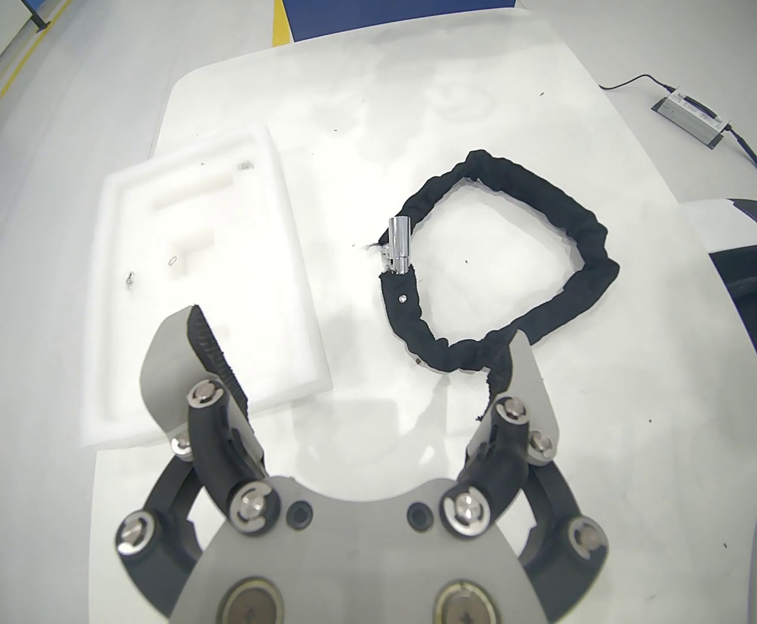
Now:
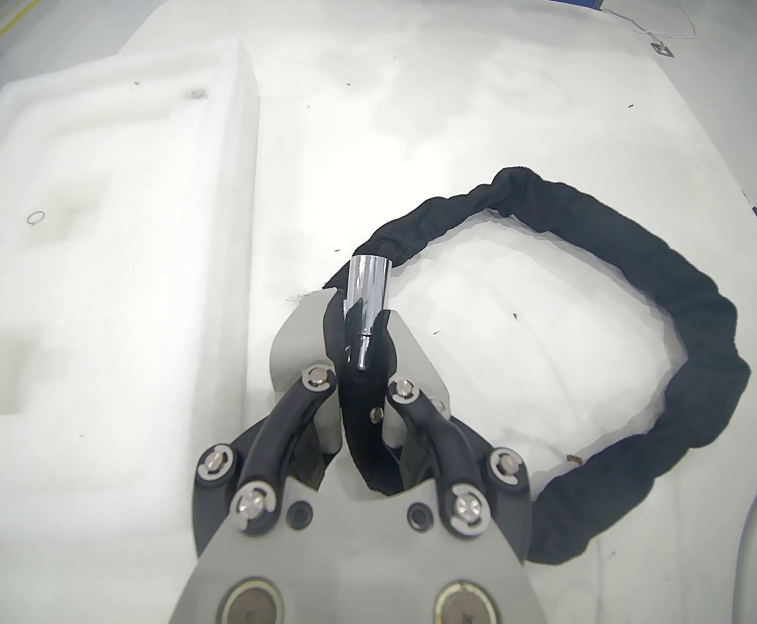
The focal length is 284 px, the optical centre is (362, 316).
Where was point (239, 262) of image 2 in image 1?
[300, 263]
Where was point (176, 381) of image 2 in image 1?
[293, 323]
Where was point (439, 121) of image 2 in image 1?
[402, 143]
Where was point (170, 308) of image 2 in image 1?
[277, 291]
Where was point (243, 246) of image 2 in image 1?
[299, 253]
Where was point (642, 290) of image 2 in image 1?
[552, 227]
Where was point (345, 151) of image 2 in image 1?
[345, 180]
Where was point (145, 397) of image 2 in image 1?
[278, 336]
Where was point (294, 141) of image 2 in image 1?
[310, 180]
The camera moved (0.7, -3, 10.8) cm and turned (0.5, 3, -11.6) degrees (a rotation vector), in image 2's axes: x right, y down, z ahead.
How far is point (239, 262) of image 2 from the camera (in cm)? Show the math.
Same point in image 1: (300, 263)
Lens distortion: small
Without the rotation = (300, 263) rotated by (-0.5, -3, 11.6) degrees = (296, 252)
Shift in x = 296 − 239 = 57 px
Pixels from centre = 296 − 362 = -66 px
Depth = (focal length × move right − pixels from centre × move ahead) ÷ shift = (284 × 0.7 − (-66) × 10.8) ÷ 57 = (198.8 − (-712.8)) ÷ 57 = 911.6 ÷ 57 = 16.0 cm
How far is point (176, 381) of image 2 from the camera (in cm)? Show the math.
Same point in image 1: (293, 323)
Lens distortion: small
Without the rotation = (293, 323) rotated by (-0.5, -3, 11.6) degrees = (277, 310)
Shift in x = 277 − 176 = 101 px
Pixels from centre = 277 − 362 = -85 px
Depth = (focal length × move right − pixels from centre × move ahead) ÷ shift = (284 × 0.7 − (-85) × 10.8) ÷ 101 = (198.8 − (-918)) ÷ 101 = 1116.8 ÷ 101 = 11.1 cm
